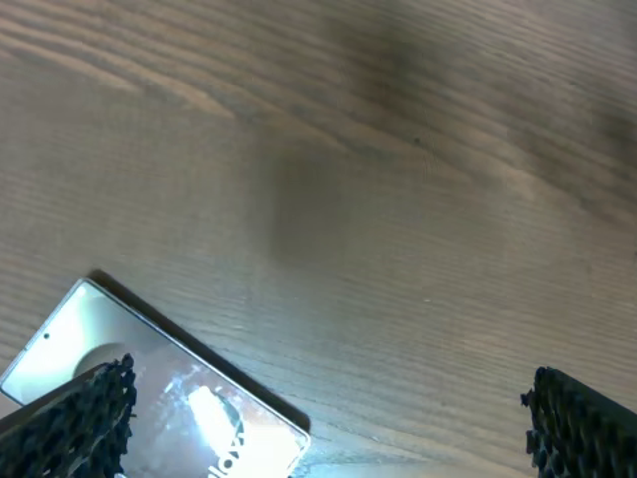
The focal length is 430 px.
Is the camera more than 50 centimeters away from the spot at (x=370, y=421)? No.
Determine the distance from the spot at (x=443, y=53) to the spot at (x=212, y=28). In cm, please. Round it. 15 centimeters.
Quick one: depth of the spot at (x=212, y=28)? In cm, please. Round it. 28 centimeters.
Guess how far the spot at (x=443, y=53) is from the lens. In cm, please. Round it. 29 centimeters.
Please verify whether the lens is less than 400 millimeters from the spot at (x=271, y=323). Yes.
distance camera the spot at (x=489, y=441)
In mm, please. 271 millimeters.
